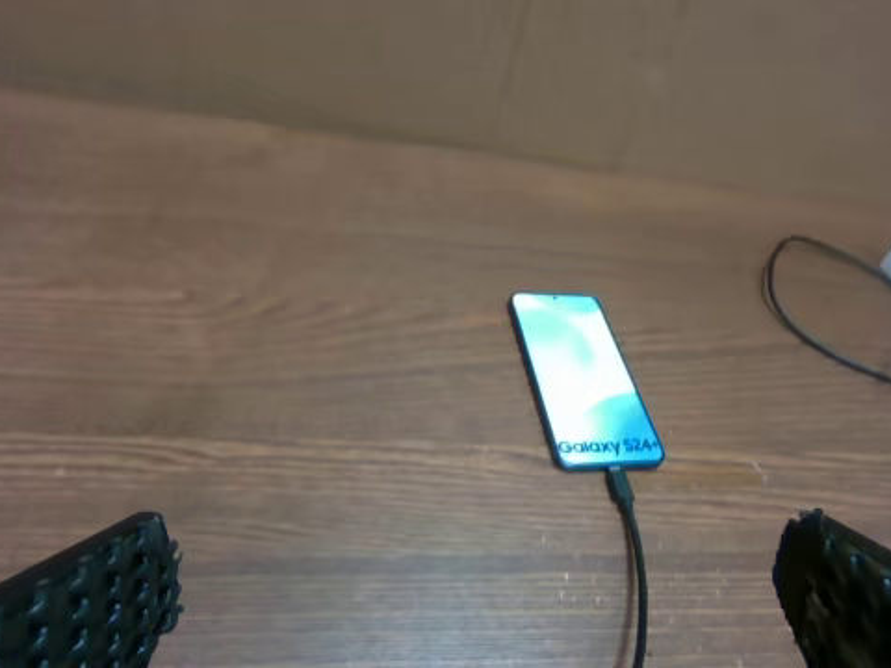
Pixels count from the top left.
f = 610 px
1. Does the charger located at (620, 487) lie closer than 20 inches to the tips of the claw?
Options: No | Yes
Yes
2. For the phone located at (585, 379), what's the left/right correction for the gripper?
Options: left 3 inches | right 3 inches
right 3 inches
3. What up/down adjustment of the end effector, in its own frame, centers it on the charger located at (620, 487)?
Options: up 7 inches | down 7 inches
down 7 inches
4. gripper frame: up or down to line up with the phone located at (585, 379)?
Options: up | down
down
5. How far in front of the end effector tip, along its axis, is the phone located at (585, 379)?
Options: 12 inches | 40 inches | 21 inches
12 inches
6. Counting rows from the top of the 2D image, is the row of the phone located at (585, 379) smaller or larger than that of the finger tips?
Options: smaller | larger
smaller
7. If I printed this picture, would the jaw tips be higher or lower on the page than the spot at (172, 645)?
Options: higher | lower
higher
